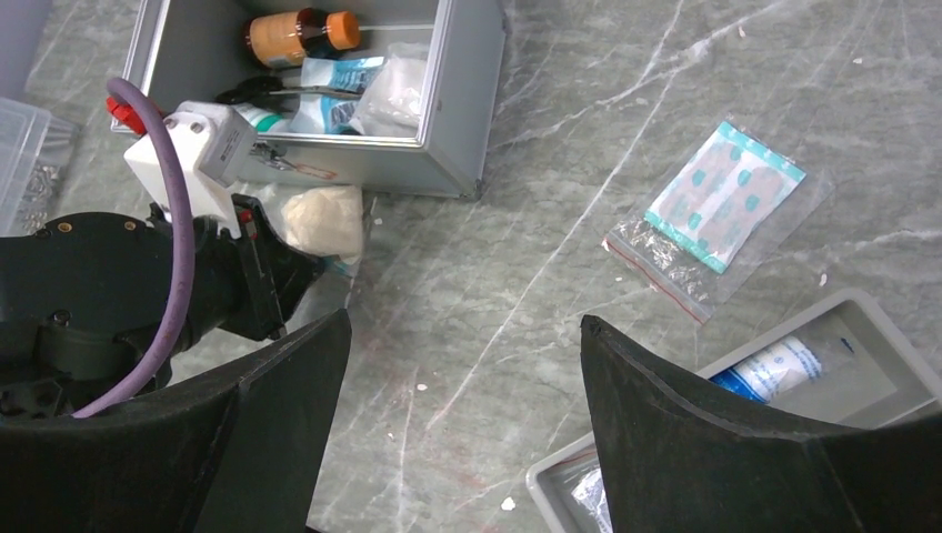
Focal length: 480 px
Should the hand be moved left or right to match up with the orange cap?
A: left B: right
A
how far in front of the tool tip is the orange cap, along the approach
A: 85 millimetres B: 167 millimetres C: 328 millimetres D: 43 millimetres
C
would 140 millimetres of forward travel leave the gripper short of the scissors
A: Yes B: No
A
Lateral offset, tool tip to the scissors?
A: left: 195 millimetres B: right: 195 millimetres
A
